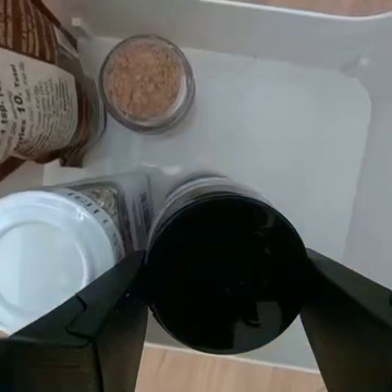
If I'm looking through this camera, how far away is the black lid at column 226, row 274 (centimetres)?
approximately 8.9 centimetres
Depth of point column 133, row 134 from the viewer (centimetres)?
approximately 19.9 centimetres
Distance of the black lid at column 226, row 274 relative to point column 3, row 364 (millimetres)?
approximately 61 millimetres
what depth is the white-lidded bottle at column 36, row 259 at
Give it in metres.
approximately 0.095 metres
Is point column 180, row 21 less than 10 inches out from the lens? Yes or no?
yes
